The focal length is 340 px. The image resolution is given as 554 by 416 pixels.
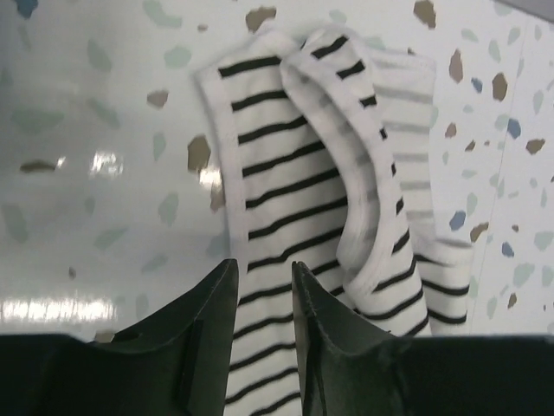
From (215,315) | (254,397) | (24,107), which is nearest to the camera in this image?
(215,315)

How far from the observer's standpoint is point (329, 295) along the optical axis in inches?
3.99

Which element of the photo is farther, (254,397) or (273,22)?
(254,397)

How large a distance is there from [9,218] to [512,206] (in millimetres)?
319

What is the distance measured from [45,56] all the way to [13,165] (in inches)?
2.08

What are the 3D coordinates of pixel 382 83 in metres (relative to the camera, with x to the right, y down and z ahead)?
(0.062, -0.079, 0.208)

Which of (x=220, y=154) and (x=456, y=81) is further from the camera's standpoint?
(x=456, y=81)

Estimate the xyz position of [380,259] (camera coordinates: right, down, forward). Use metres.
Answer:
(0.050, 0.025, 0.173)

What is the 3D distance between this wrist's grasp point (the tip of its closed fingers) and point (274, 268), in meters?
0.054

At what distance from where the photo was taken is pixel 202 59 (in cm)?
17.6

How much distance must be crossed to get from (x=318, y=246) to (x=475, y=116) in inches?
5.74

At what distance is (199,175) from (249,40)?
0.078 m

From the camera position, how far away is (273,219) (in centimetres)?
19.7

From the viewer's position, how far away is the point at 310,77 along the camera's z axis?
177 mm

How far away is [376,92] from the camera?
20.8cm

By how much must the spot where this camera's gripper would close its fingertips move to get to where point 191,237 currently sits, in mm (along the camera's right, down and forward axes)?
(-41, -10, 36)

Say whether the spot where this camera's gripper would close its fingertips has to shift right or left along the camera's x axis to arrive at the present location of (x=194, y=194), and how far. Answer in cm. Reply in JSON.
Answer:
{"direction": "left", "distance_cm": 3.9}

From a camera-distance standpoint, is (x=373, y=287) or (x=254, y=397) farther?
(x=254, y=397)

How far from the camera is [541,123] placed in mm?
253

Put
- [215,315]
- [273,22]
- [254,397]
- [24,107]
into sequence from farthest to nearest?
[254,397] → [273,22] → [24,107] → [215,315]

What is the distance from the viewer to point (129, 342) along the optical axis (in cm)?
6.3

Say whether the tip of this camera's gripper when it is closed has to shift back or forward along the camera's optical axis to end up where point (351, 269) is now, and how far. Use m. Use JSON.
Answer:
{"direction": "forward", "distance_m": 0.030}

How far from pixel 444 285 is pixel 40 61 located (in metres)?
0.250

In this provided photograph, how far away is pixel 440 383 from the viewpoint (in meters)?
0.031

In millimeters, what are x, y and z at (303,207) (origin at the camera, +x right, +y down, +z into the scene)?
(12, -2, 201)

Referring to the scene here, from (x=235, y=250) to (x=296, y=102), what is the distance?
0.089m

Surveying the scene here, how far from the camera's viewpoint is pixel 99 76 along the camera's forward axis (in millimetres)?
162
